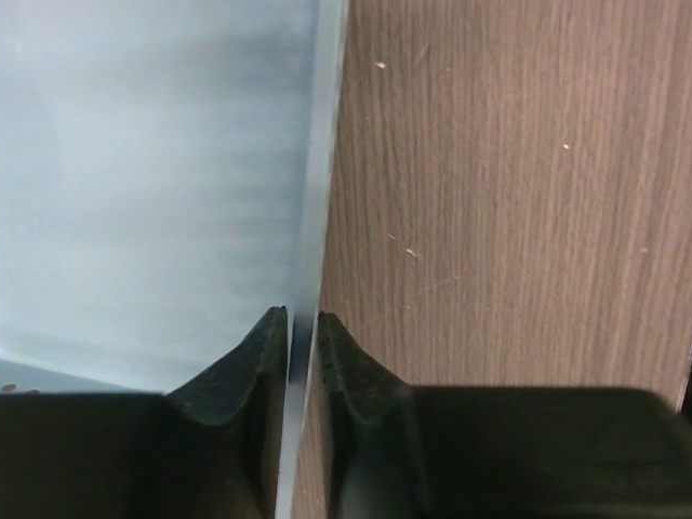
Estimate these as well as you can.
**Question:** At what distance from the camera does the point at <194, 332> appear? Use centimeters.
**Answer:** 23.4

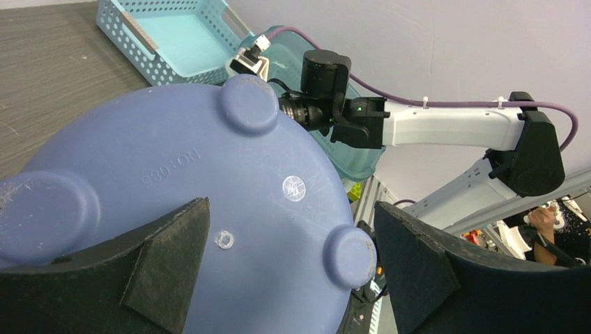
**Question:** At what distance from the camera does the point at <106, 282> appear? Use centimeters.
**Answer:** 6.9

